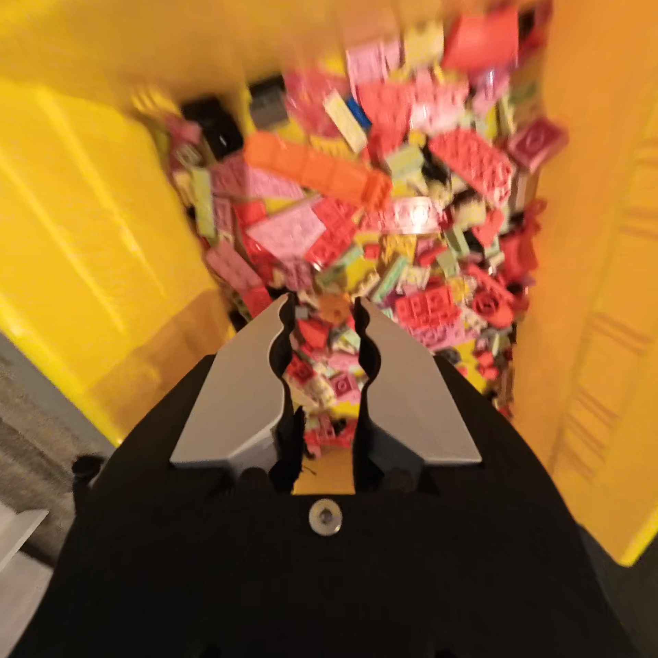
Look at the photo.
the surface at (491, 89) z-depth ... 12.5 centimeters
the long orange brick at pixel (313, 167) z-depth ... 13.0 centimeters
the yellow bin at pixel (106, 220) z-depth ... 10.3 centimeters
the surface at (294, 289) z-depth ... 17.0 centimeters
